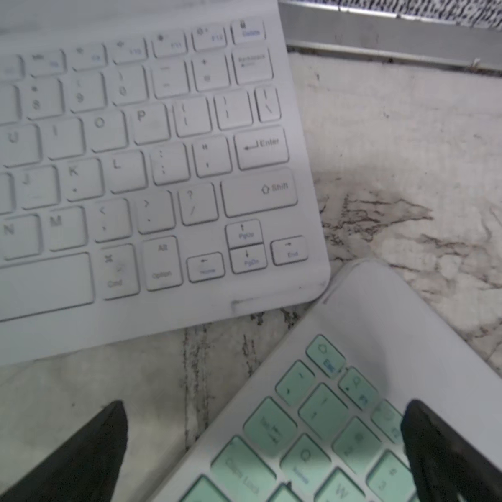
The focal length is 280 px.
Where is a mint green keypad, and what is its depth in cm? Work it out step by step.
Pixel: (269, 427)
Edge pixels: (253, 412), (288, 443)
Size in the image = √((288 - 253)² + (443 - 412)²) = 47 px
Real size ≈ 1.7 cm
Depth = focal length · real size / size in the image = 280 · 1.7 / 47 = 10.1 cm
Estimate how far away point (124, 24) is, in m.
0.118
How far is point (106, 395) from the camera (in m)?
0.104
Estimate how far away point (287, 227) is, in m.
0.115
